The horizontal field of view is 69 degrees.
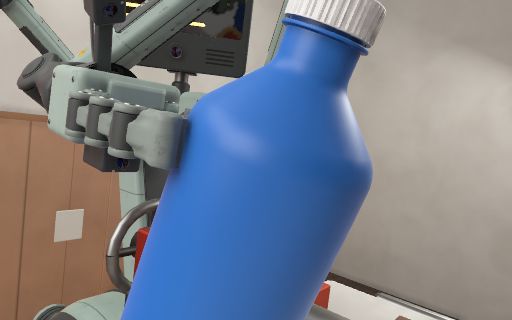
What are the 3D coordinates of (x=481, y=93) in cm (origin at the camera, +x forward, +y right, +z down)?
(238.7, 145.6, -42.9)

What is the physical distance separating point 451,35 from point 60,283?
279.6 centimetres

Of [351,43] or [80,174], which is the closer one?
[351,43]

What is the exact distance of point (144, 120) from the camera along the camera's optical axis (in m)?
0.16

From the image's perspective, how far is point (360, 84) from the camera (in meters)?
2.91

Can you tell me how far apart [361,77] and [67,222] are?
2273 mm

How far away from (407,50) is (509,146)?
3.083ft

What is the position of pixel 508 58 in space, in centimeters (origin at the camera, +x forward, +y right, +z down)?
(230.0, 157.0, -63.1)

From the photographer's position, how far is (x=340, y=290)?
1.663 feet

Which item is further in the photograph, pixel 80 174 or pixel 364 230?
pixel 364 230

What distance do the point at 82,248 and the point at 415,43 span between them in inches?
99.27

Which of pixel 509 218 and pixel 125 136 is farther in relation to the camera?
pixel 509 218

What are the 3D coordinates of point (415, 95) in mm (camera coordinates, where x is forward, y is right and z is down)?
(2644, 1140, -461)

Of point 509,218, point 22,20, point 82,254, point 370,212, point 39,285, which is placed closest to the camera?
point 22,20

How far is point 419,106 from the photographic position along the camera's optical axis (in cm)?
262.5

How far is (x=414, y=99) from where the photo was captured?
2.65 metres

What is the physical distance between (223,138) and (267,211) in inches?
1.29

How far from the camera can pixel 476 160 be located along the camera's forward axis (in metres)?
2.40

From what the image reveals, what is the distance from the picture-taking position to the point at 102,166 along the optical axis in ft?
0.90

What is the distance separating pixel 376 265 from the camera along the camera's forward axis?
2.80 meters

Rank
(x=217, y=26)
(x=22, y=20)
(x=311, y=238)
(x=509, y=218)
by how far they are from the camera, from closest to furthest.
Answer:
1. (x=311, y=238)
2. (x=217, y=26)
3. (x=22, y=20)
4. (x=509, y=218)

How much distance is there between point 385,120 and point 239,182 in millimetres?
2827

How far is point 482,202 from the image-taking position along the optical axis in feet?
7.78
